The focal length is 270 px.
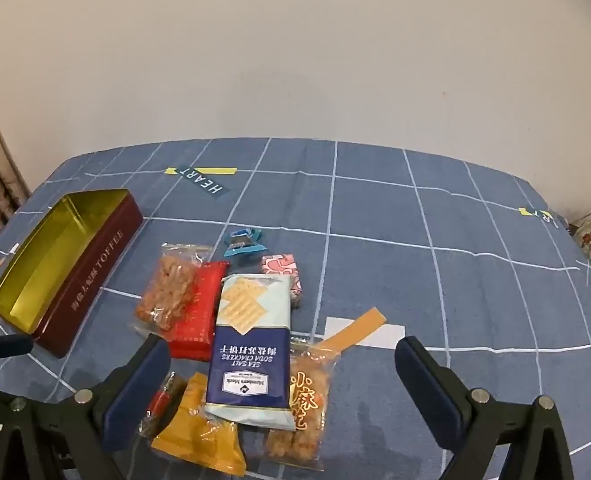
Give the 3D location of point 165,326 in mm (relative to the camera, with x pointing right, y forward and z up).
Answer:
(-113, 212, -74)

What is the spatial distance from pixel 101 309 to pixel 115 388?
0.249m

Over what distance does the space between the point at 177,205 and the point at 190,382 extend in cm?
26.4

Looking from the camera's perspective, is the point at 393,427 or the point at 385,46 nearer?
the point at 393,427

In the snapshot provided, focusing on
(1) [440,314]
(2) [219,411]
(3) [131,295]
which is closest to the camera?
(2) [219,411]

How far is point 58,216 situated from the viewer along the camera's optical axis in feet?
1.085

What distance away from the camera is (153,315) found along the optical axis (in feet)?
0.692

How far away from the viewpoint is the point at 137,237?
0.325 metres

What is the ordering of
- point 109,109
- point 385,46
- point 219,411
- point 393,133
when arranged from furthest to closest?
point 109,109, point 393,133, point 385,46, point 219,411

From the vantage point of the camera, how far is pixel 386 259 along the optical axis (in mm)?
286

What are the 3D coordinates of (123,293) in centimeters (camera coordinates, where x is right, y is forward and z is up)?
(-19.4, 26.0, -5.8)

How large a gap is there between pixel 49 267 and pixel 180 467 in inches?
13.73

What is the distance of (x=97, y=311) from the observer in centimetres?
24.1

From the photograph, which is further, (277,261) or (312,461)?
(277,261)

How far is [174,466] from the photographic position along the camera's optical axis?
140mm

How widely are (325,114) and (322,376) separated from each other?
16.84 inches

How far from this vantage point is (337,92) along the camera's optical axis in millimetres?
424

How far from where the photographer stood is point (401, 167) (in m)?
0.421

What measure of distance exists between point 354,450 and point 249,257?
21.6cm

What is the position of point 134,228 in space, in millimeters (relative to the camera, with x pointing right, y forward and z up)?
(-221, 331, 19)

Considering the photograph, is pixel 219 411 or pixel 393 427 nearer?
pixel 219 411

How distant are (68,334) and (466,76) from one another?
681mm

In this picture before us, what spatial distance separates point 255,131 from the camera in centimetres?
50.2
